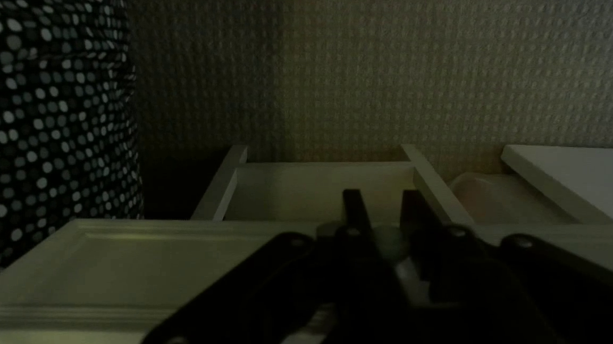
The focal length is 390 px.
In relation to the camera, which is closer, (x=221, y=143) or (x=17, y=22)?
(x=17, y=22)

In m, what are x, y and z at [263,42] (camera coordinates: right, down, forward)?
(-0.076, -0.231, 0.694)

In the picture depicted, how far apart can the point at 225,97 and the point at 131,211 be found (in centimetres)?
52.1

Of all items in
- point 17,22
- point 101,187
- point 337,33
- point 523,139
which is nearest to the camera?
point 17,22

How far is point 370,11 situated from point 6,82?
1.997ft

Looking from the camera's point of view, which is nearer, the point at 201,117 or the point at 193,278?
the point at 193,278

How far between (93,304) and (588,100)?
0.846 meters

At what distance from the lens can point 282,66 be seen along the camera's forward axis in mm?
709

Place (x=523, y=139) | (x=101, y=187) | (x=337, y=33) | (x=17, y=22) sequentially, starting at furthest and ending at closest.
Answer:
1. (x=523, y=139)
2. (x=337, y=33)
3. (x=101, y=187)
4. (x=17, y=22)

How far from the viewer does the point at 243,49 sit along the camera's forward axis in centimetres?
69.9

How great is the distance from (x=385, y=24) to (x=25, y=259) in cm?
64.3

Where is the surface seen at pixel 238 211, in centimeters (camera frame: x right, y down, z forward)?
(-12.1, 7.0, 69.5)

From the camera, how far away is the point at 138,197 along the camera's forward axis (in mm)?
256

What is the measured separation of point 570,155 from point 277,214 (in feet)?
1.752

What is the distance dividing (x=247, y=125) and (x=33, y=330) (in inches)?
25.10

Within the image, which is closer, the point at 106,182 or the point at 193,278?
the point at 193,278

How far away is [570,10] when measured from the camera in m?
0.660

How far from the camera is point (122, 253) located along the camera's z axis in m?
0.179

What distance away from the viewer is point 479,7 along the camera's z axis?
26.03 inches

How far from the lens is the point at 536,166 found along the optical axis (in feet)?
2.073

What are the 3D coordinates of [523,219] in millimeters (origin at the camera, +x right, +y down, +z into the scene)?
(317, 70, 570)

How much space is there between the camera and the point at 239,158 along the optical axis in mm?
707

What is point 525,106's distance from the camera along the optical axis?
2.366 ft
